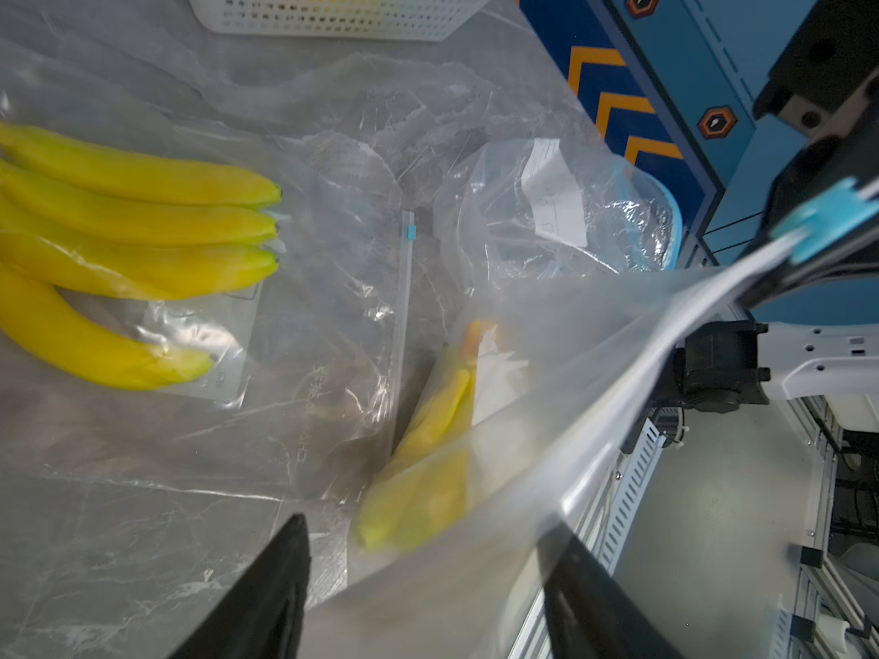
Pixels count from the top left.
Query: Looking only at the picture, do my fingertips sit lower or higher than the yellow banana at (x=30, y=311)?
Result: lower
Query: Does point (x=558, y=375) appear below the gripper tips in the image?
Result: no
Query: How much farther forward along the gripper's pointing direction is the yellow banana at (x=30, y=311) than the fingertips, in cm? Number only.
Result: 14.3
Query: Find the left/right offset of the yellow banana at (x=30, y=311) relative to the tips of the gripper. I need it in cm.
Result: 24.1 left
